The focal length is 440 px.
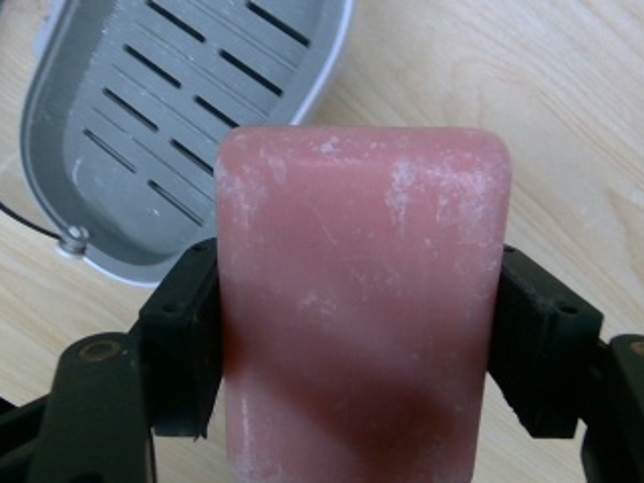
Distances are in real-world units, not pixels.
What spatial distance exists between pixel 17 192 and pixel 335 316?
18.4cm

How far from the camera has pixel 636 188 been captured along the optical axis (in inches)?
7.13

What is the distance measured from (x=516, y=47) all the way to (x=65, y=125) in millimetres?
170

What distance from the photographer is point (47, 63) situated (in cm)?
14.3

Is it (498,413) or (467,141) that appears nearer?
(467,141)

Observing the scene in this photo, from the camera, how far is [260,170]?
2.46 inches

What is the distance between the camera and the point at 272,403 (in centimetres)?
7.1

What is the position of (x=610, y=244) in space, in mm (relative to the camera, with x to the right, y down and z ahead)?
(123, 1, 189)

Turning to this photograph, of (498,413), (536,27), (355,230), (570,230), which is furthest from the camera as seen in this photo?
(498,413)

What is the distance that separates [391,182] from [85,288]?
18.7cm

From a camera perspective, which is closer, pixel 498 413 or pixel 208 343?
pixel 208 343

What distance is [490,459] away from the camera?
224mm

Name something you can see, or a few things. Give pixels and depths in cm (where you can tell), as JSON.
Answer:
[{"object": "pink soap bar", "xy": [365, 292], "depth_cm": 6.6}, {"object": "grey slotted soap dish", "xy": [176, 111]}]

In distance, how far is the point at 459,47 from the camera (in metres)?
0.166

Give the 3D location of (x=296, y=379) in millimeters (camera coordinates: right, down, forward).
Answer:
(-4, 22, 70)

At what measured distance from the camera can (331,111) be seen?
0.574ft

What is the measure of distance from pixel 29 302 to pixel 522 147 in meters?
0.232

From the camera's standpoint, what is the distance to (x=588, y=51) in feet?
0.544
